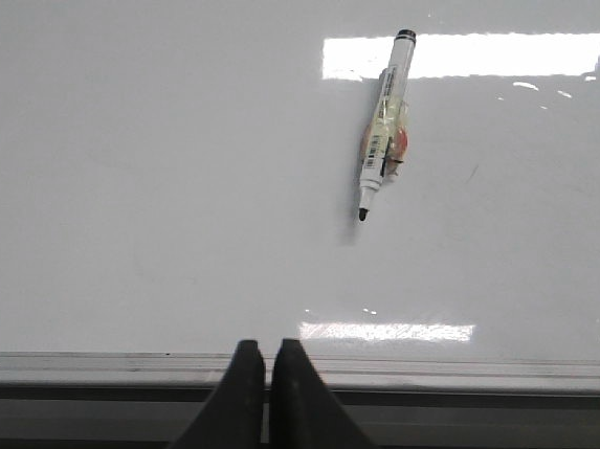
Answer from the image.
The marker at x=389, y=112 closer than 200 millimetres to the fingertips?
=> Nope
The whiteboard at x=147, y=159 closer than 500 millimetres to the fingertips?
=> Yep
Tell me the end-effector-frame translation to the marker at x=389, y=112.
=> 84 millimetres right, 24 millimetres up, 253 millimetres forward
